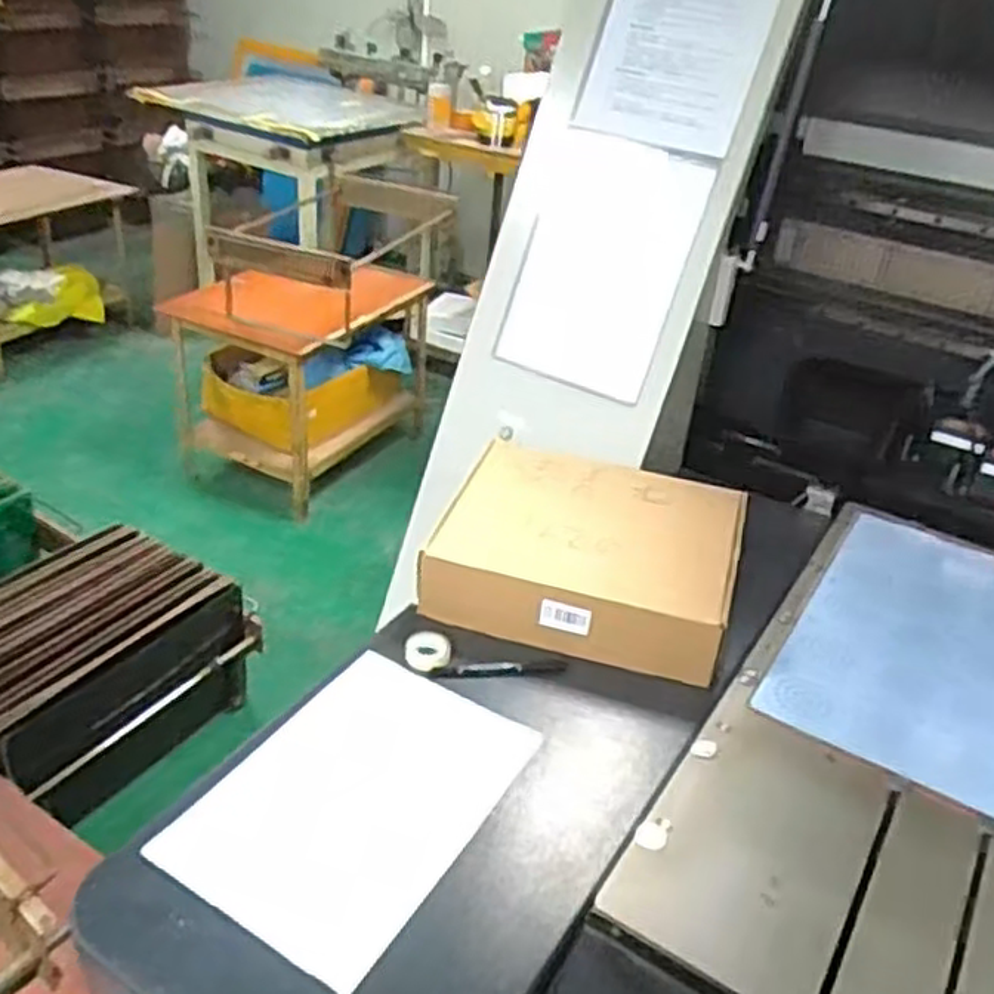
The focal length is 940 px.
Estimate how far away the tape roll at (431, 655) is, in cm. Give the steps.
Opposite edges: (403, 651), (452, 651)
True span ≈ 5.0 cm
Apparent span = 452 - 403 = 49 px
Distance = focal length · true span / apparent span = 940 · 5.0 / 49 = 95.9 cm
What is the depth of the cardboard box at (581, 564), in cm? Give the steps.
Opposite edges: (419, 551), (728, 619)
True span ≈ 36.1 cm
Apparent span = √((728 - 419)² + (619 - 551)²) = 316 px
Distance = focal length · true span / apparent span = 940 · 36.1 / 316 = 107.4 cm
